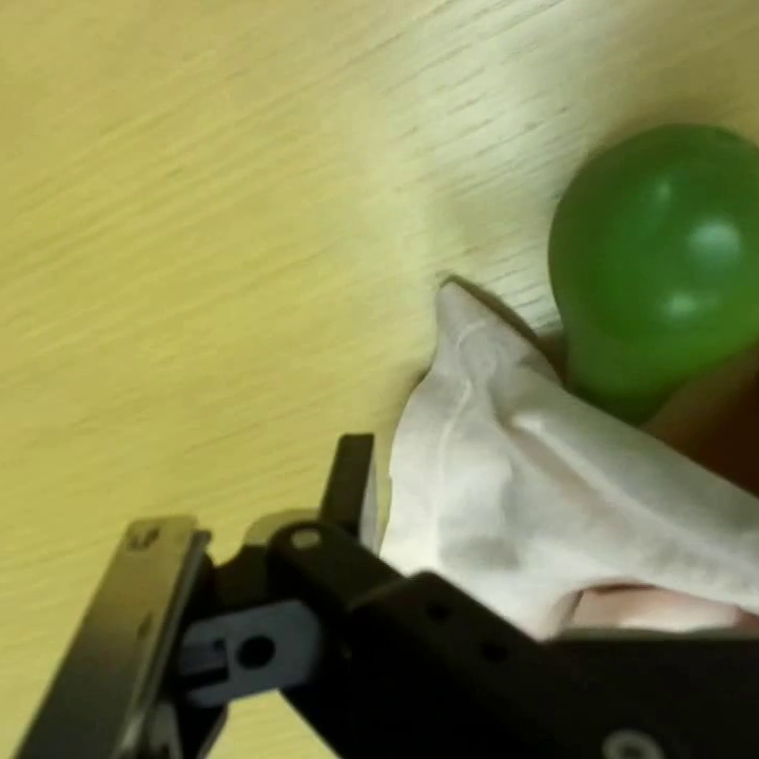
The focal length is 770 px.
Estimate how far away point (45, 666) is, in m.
0.368
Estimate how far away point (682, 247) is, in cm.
18.8
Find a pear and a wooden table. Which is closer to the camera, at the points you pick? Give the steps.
Pear: pixel (676, 254), depth: about 18.9 cm
Wooden table: pixel (96, 265), depth: about 28.6 cm
Depths: 18.9 < 28.6
Closer: pear
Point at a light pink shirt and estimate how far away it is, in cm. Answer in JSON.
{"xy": [517, 474], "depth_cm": 24.8}
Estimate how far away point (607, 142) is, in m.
0.241
